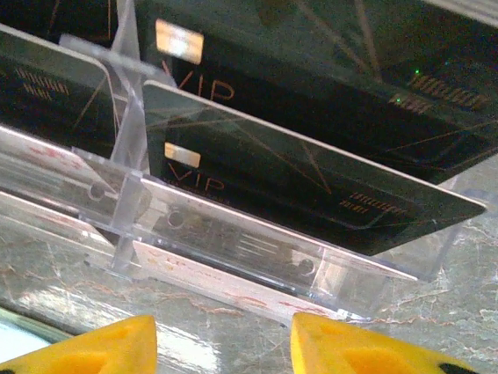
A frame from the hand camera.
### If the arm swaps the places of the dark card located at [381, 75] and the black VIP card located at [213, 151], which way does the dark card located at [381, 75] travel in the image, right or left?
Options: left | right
left

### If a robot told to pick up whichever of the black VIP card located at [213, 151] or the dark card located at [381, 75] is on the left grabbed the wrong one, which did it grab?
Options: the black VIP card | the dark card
the dark card

